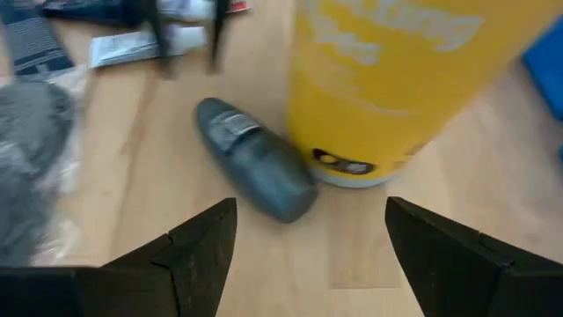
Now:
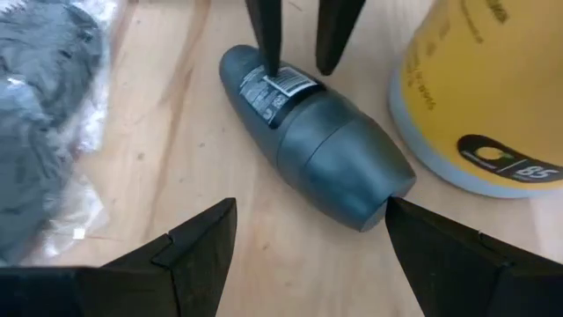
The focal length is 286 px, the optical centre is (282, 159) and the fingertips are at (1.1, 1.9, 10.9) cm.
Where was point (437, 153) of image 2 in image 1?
[309, 163]
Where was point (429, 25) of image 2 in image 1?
[295, 81]
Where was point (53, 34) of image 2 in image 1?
[35, 107]
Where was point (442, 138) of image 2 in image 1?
[306, 152]
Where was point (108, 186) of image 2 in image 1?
[81, 218]
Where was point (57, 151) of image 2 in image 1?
[40, 195]
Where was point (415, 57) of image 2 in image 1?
[291, 101]
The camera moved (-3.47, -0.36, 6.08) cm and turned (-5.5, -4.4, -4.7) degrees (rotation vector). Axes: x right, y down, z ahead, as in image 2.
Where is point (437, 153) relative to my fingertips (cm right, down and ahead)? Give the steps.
Same point in image 1: (309, 163)
Lens distortion: small
With the camera's turn undone = (309, 163) rotated by (5.5, 4.4, 4.7) degrees = (332, 139)
Shift in x = 332 - 437 = -105 px
Pixels from centre = 332 - 282 = 50 px
Depth = (focal length × move right - pixels from centre × move ahead) / shift = (286 × (-3.47) - 50 × 6.08) / (-105) = (-992.42 - 304) / (-105) = -1296.42 / (-105) = 12.3 cm
Right of the camera = (x - centre x) × depth / focal length = (437 - 282) × 12.3 / 286 = 6.7 cm
Down from the camera = (y - centre y) × depth / focal length = (153 - 159) × 12.3 / 286 = -0.3 cm
Offset = (right, down, depth) - fingertips = (6.7, -0.3, 12.3) - (1.1, 1.9, 10.9) = (5.6, -2.2, 1.4) cm
Between the fingers? no
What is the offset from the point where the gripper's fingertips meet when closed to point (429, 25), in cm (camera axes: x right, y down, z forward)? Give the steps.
Same point in image 1: (295, 81)
Lens distortion: small
With the camera's turn undone = (295, 81) rotated by (5.5, 4.4, 4.7) degrees = (326, 52)
Shift in x = 326 - 429 = -103 px
Pixels from centre = 326 - 282 = 44 px
Depth = (focal length × move right - pixels from centre × move ahead) / shift = (286 × (-3.47) - 44 × 6.08) / (-103) = (-992.42 - 267.52) / (-103) = -1259.94 / (-103) = 12.2 cm
Right of the camera = (x - centre x) × depth / focal length = (429 - 282) × 12.2 / 286 = 6.3 cm
Down from the camera = (y - centre y) × depth / focal length = (25 - 159) × 12.2 / 286 = -5.7 cm
Offset = (right, down, depth) - fingertips = (6.3, -5.7, 12.2) - (1.1, 1.9, 10.9) = (5.2, -7.6, 1.3) cm
Between the fingers? no
